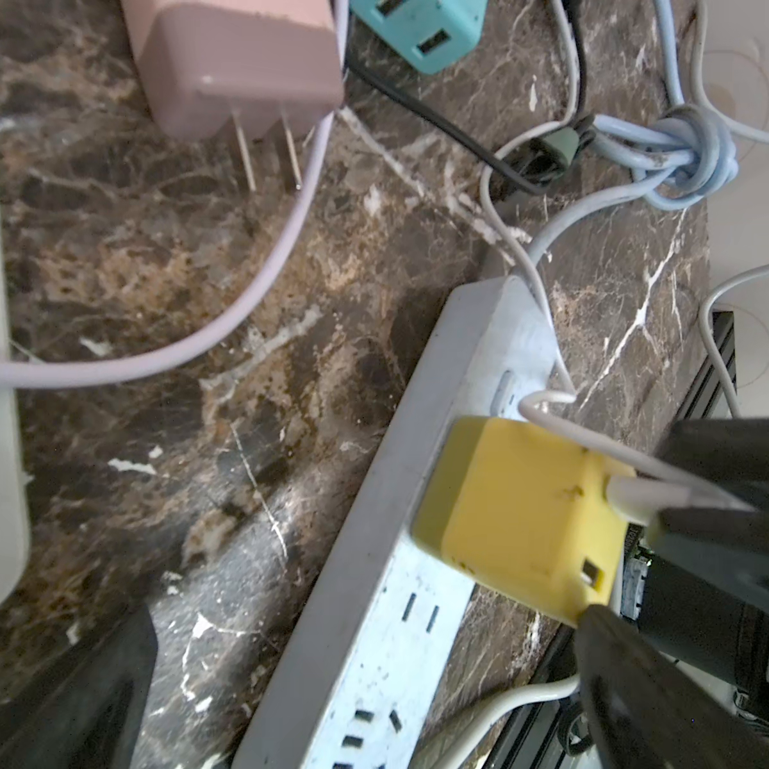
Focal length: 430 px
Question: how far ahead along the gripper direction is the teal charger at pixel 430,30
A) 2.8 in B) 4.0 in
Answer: B

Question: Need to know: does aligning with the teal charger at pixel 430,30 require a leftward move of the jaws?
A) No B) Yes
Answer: A

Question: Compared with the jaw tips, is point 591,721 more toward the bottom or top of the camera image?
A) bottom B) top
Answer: A

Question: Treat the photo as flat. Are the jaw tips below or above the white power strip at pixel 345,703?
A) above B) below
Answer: A

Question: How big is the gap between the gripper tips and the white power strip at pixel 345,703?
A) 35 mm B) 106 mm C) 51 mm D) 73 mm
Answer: A

